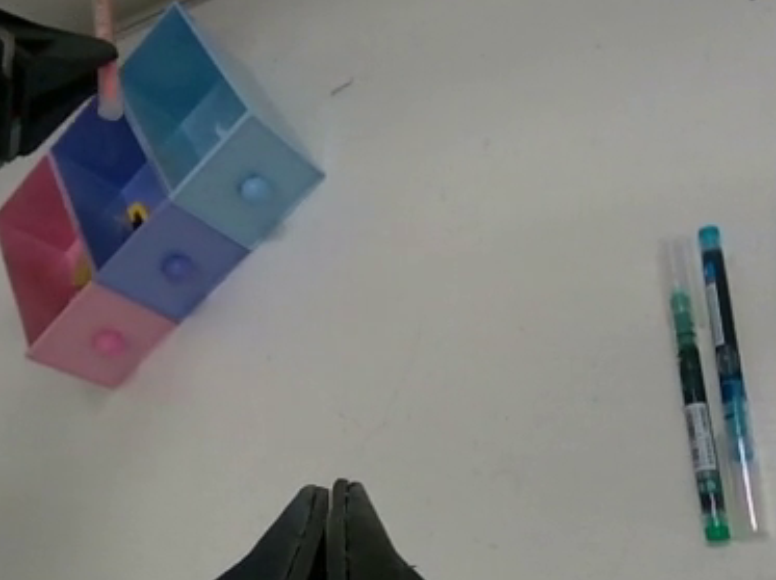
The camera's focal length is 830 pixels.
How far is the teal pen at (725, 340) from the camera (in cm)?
37.2
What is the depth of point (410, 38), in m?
0.54
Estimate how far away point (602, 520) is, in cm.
36.7
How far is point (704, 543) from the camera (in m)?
0.34
